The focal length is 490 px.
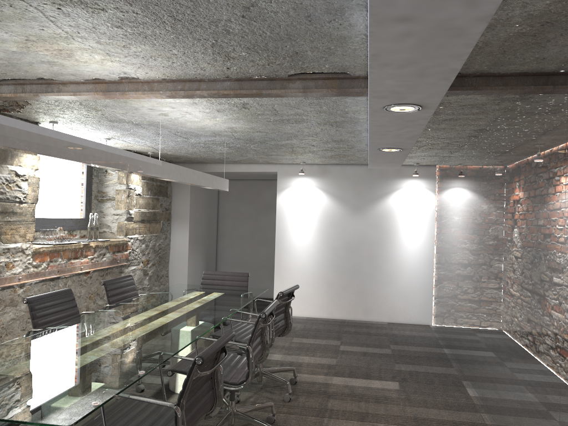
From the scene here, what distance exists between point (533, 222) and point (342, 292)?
4.31 m

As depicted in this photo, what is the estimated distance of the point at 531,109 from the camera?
9.02 feet

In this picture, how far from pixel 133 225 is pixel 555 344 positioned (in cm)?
495

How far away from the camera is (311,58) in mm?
2331

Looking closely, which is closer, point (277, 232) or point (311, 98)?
point (311, 98)

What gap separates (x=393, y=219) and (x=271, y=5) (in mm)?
5250

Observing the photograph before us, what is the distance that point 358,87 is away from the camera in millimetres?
2613

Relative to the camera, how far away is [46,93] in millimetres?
2880

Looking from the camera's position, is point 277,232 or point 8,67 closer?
point 8,67

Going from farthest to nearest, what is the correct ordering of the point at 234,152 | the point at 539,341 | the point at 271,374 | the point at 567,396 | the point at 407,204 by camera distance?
the point at 407,204
the point at 234,152
the point at 271,374
the point at 539,341
the point at 567,396

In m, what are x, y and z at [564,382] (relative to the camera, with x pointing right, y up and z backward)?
(1.25, -0.75, -2.19)

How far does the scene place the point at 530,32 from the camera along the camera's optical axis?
1.93 meters

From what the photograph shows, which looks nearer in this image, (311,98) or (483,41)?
(483,41)

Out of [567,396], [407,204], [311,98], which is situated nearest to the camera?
[567,396]

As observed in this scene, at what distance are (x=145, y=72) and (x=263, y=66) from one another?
2.18ft

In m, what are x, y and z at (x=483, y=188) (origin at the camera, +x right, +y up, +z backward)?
(1.56, 0.19, -3.84)

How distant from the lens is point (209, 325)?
3.04m

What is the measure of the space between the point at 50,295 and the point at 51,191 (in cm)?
215

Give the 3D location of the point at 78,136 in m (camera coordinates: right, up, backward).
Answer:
(-2.08, 0.78, -4.98)

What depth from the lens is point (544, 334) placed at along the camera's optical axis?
245cm

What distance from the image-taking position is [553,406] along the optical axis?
2.30 metres

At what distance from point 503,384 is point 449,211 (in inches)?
102

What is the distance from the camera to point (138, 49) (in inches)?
89.5
